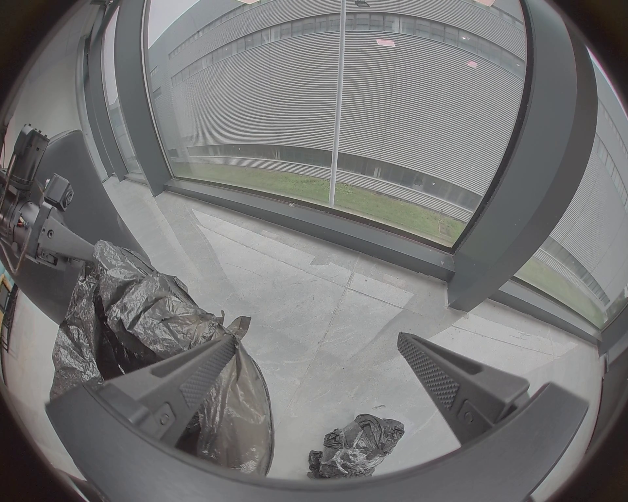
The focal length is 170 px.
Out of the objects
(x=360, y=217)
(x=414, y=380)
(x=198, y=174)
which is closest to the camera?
(x=414, y=380)

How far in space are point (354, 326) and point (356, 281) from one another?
113mm

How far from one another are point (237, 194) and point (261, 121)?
0.288 meters

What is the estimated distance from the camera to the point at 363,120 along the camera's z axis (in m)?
0.317

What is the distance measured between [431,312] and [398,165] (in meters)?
0.356

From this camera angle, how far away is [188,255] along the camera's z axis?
0.454 metres

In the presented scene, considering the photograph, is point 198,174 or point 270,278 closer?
point 270,278

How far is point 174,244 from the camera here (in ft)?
1.603

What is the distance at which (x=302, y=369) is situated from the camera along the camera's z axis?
27.1cm

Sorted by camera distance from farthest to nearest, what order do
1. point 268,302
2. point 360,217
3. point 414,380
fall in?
point 360,217 > point 268,302 > point 414,380

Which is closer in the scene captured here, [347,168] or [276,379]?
[276,379]

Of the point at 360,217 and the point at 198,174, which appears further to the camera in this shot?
the point at 198,174

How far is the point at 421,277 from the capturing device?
0.407m

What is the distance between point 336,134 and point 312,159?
0.325 ft

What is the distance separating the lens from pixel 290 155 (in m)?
0.455

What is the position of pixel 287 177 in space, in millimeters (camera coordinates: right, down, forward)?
(-84, -236, 511)

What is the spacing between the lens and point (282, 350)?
0.965ft

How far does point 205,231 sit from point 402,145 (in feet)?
2.100

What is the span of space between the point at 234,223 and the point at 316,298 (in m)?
0.396

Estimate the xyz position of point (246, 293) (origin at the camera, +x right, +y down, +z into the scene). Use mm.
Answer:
(-158, 98, 376)

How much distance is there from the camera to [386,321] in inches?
13.10

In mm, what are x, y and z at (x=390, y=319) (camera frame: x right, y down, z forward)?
(164, 146, 335)

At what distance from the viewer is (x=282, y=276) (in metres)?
0.412
